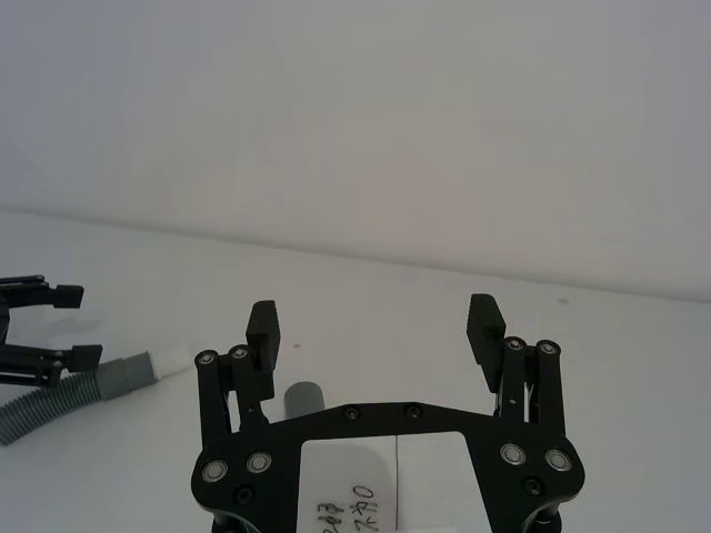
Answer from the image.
What's the as-the-crow-flies distance from point (123, 310) to point (682, 295)?
A) 55.4 centimeters B) 25.4 centimeters

A

How far from the camera would you say point (682, 295) is?
A) 44.7 centimeters B) 200.4 centimeters C) 94.7 centimeters D) 424.1 centimeters

A

At what distance from the camera does point (497, 252) appear?
A) 21.2 centimeters B) 100.2 centimeters C) 46.1 centimeters

C

